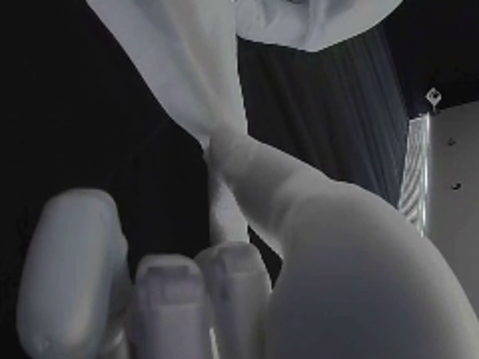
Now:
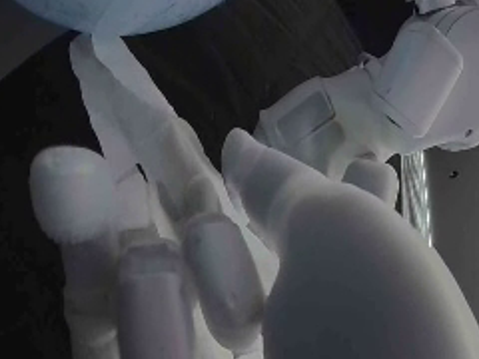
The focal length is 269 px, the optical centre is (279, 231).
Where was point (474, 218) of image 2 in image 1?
[470, 232]
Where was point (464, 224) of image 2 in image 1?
[459, 236]
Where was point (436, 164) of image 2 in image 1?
[440, 172]
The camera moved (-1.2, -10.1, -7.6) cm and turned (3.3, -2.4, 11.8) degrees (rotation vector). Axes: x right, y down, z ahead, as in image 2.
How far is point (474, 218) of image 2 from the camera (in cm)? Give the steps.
Same point in image 1: (470, 232)
Lens distortion: too large to triangulate
Depth by eye: about 155.6 cm
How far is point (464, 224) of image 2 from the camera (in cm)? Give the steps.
Same point in image 1: (459, 236)
Lens distortion: too large to triangulate
Depth by eye: about 159.8 cm
